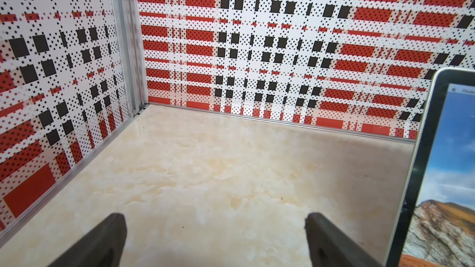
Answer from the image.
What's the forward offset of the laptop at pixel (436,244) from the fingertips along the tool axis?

Approx. 4.6 centimeters.

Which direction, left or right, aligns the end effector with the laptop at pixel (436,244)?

Right.

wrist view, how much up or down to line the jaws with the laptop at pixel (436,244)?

9.4 centimeters down.

